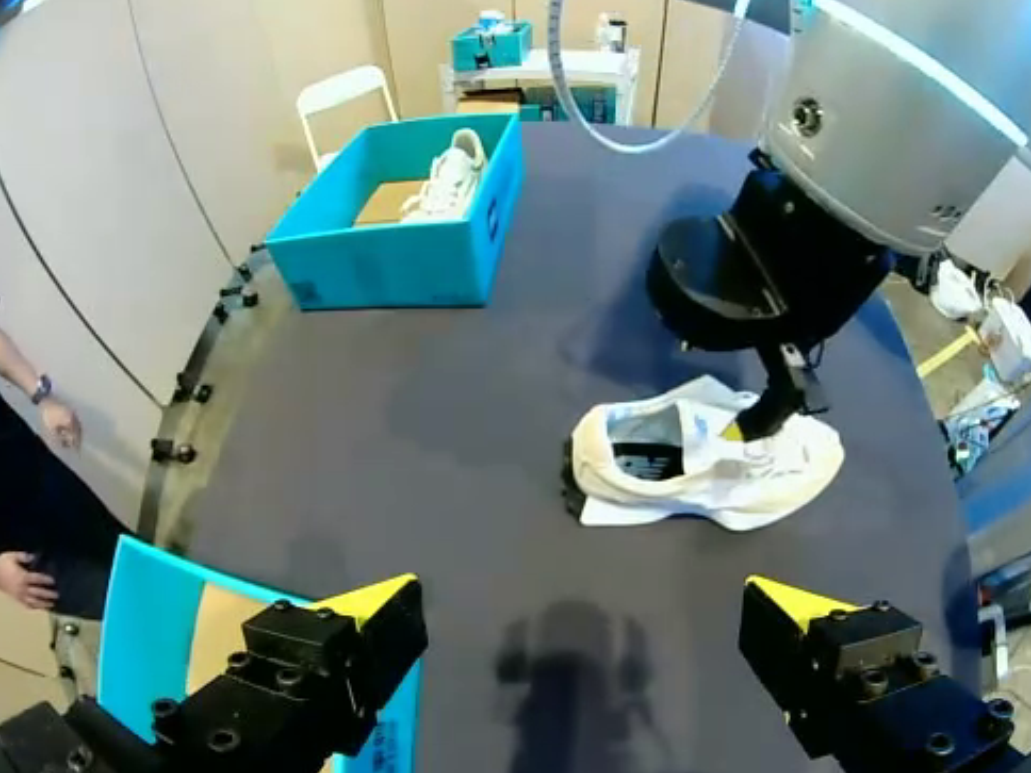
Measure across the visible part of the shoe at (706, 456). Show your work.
Actual size ~ 12.5 cm
Edges: (705, 515), (709, 377)
Size in pixels = sqrt((709 - 705)**2 + (515 - 377)**2) = 138 px
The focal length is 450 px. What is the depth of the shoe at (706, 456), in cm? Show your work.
Distance from the camera = focal length * actual size / size in pixels = 450 * 12.5 / 138 = 40.8 cm
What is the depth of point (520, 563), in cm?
40.6
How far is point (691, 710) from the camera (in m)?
0.33
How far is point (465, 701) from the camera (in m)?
0.33
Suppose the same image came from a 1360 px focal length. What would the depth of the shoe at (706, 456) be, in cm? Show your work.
Distance from the camera = focal length * actual size / size in pixels = 1360 * 12.5 / 138 = 123.2 cm
